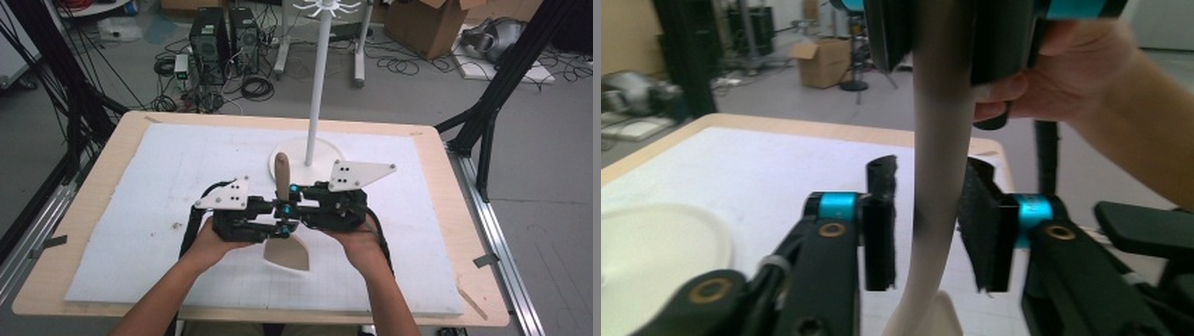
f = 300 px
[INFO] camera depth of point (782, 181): 398 mm
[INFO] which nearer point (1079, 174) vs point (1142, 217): Point (1142, 217)
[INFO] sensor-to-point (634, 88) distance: 1904 mm
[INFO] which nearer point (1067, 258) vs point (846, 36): Point (1067, 258)
